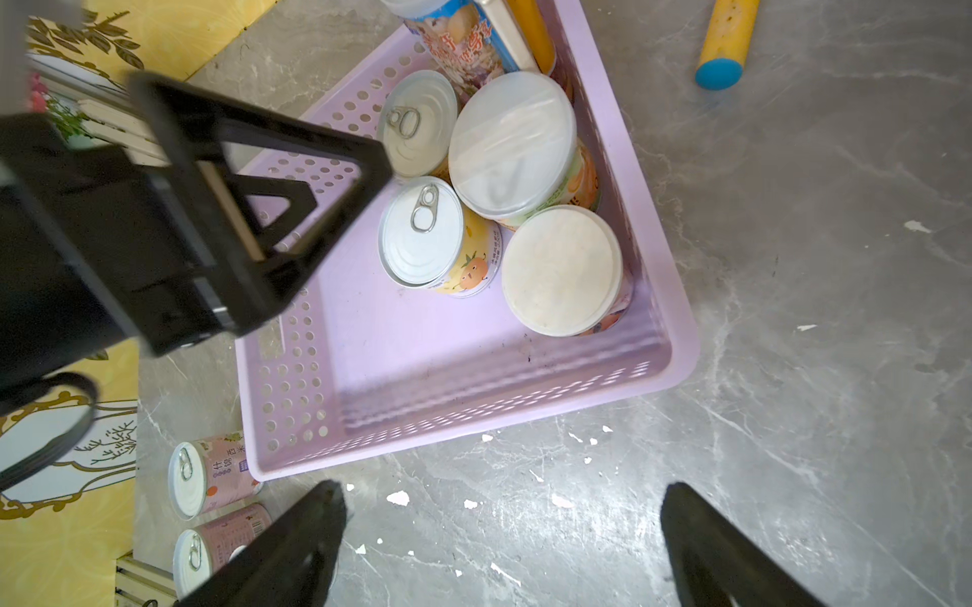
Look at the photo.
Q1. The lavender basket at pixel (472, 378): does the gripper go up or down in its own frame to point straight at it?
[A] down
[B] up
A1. A

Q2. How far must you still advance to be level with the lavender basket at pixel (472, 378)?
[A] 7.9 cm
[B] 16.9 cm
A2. B

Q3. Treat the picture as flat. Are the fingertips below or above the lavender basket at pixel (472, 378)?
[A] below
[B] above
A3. A

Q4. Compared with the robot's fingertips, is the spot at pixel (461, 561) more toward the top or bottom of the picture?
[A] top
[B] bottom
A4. B

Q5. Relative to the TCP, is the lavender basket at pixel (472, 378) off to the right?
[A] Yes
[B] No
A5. B

